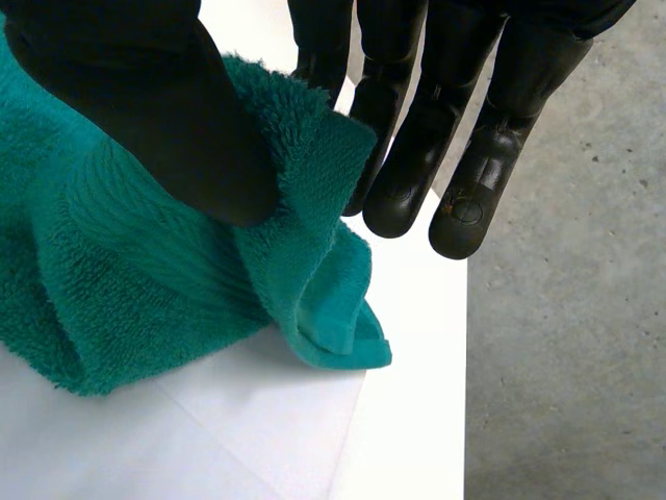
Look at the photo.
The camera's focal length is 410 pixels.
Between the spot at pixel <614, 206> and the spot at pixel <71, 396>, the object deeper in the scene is the spot at pixel <614, 206>.
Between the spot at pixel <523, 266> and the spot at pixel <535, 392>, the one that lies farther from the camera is the spot at pixel <535, 392>.
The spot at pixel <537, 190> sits 613 millimetres from the camera.
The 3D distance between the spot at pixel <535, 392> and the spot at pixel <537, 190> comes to 409 millimetres.
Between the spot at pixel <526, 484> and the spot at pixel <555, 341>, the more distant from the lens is the spot at pixel <526, 484>.
